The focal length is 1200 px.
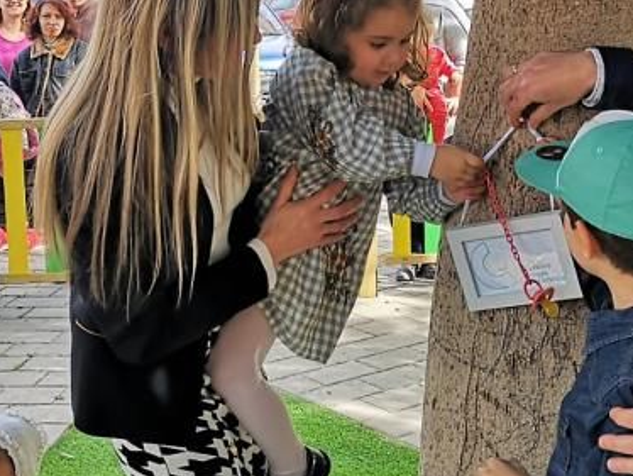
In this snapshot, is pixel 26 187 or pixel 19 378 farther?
pixel 26 187

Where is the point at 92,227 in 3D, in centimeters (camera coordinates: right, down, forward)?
(-42, -2, 229)

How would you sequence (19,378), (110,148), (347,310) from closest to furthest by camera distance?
1. (110,148)
2. (347,310)
3. (19,378)

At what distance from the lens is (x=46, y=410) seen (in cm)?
595

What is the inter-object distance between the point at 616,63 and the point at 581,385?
75cm

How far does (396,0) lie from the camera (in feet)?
8.70

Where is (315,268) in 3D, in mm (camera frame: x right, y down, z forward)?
(0, 65, 2661)

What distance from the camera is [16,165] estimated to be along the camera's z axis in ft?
24.8

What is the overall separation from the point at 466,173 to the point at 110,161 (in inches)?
28.6

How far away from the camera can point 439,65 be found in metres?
8.76

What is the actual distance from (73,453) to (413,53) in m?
3.07

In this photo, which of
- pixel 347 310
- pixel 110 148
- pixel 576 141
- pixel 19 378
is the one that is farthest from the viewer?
pixel 19 378

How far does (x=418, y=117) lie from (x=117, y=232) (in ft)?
2.75

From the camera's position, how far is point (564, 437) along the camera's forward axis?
6.39 ft

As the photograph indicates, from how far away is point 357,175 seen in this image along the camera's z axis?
254 centimetres

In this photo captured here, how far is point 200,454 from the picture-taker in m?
2.50

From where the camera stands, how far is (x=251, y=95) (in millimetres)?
2465

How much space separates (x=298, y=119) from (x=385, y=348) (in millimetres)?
4247

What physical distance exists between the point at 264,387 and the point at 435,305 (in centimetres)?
41

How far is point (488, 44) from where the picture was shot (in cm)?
257

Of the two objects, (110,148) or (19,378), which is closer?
(110,148)

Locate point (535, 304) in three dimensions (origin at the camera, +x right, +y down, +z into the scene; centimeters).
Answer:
(45, 13, 246)

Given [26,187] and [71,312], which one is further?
[26,187]
